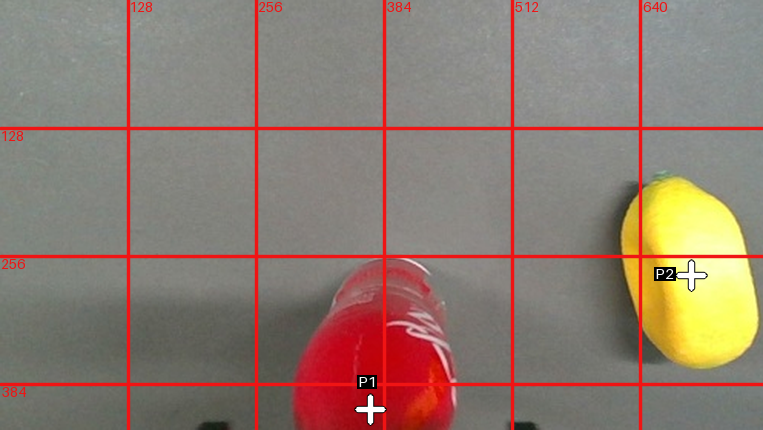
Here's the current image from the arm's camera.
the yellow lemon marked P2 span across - 5.2 cm.
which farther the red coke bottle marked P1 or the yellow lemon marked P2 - The yellow lemon.
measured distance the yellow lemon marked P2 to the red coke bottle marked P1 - 16.4 cm.
